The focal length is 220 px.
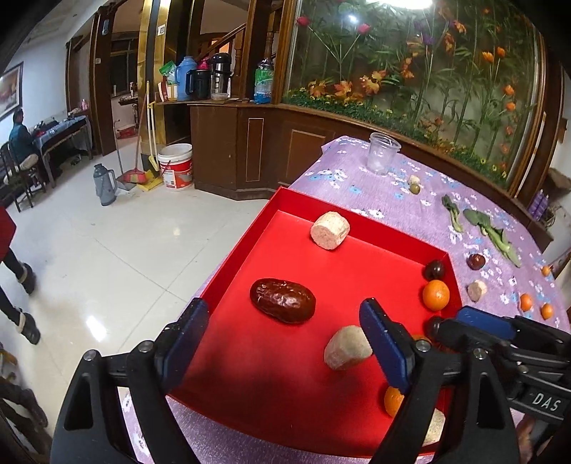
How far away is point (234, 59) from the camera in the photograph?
1194mm

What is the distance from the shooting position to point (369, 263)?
0.234 m

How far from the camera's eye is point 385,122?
43.83 inches

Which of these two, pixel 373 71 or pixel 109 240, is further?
pixel 109 240

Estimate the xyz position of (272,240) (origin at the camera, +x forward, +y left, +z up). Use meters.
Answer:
(0.231, 0.013, 0.000)

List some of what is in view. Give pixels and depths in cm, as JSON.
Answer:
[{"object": "brown date", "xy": [283, 301], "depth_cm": 15.5}]

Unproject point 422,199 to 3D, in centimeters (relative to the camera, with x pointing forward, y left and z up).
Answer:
(40.7, -30.1, 8.9)

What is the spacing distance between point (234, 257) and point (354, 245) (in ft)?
0.474

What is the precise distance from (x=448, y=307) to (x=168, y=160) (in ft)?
6.008

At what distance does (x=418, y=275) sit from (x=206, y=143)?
1.563 m

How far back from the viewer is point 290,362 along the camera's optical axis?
0.473ft

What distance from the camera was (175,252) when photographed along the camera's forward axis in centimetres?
119.1

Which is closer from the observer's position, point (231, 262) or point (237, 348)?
point (237, 348)

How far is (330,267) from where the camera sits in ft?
0.722

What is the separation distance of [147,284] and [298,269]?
1.106 m

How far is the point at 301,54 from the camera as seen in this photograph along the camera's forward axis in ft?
3.351

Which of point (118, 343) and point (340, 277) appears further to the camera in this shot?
point (118, 343)

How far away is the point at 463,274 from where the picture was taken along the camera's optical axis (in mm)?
250
